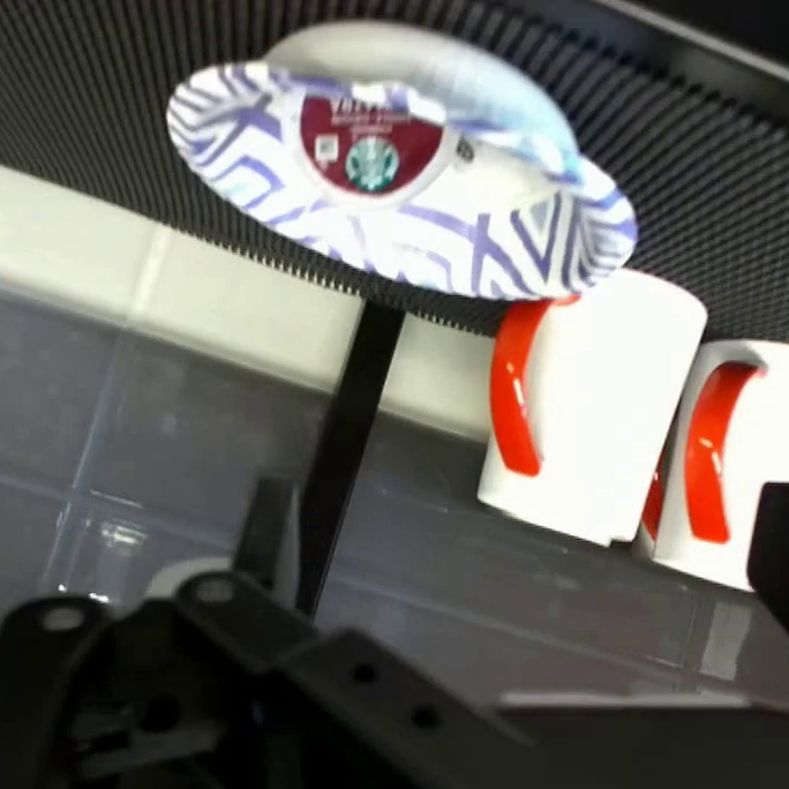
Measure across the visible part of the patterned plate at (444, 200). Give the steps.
Physical size ≈ 14.1 cm
Edge pixels: (172, 97), (620, 266)
Size in the image = √((620 - 172)² + (266 - 97)²) = 479 px
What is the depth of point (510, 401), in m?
0.339
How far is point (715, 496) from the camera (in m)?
0.370
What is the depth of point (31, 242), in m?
0.491
